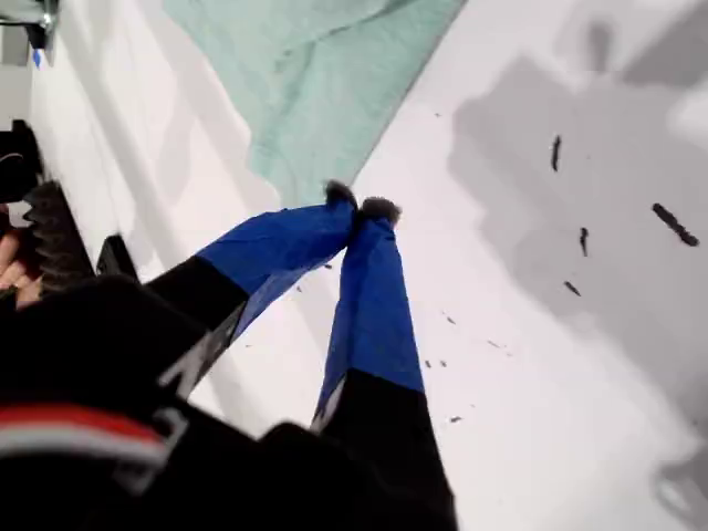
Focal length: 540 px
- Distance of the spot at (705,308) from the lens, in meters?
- 0.170 m
